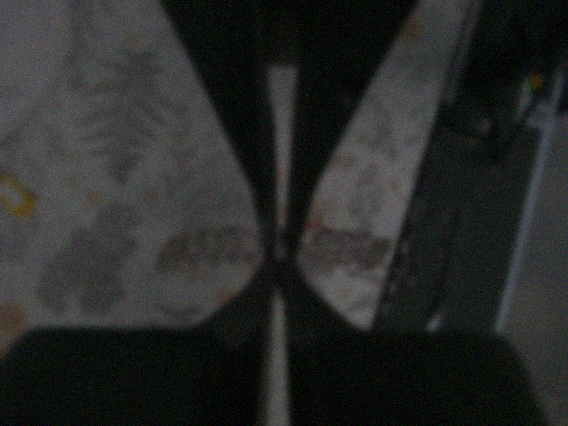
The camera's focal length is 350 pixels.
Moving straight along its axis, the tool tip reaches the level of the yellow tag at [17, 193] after 166 mm.
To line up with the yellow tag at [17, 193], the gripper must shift left.
